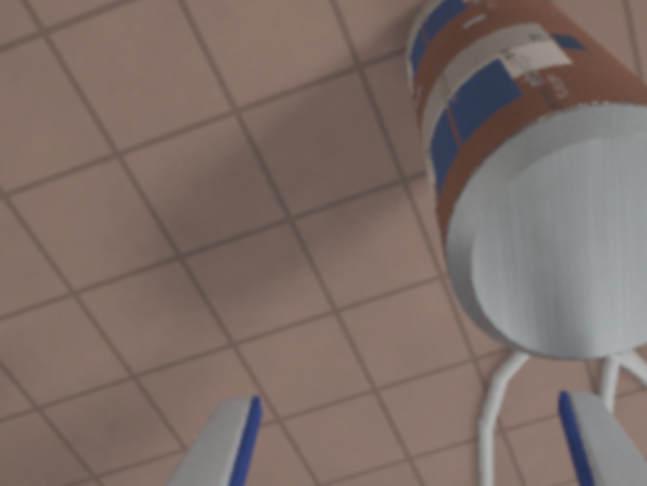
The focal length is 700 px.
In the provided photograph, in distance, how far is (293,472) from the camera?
1.108 ft

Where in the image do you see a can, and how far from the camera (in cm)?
(561,177), 11.0 cm

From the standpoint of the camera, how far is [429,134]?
15.5 cm

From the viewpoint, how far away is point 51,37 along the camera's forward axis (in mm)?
239

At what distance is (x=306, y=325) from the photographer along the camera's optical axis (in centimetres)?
29.4

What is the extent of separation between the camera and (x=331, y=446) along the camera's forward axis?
0.33 metres

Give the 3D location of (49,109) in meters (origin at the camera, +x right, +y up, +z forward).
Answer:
(-0.092, 0.046, 0.252)

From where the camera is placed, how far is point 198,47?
0.780ft

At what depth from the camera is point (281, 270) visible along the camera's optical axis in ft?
0.92

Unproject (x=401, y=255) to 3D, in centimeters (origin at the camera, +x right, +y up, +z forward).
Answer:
(3.2, -0.5, 27.5)

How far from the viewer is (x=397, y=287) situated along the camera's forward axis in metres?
0.28
